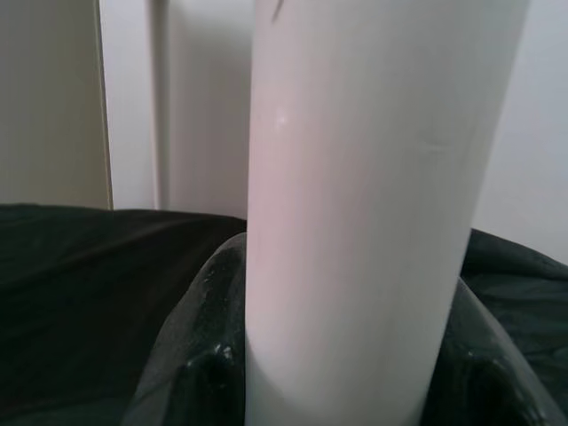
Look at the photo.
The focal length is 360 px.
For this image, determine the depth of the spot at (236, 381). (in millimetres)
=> 57
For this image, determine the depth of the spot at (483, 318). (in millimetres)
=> 62
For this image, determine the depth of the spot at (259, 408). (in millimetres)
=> 61
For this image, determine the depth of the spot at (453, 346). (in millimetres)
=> 57
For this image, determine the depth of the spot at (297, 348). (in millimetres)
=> 56
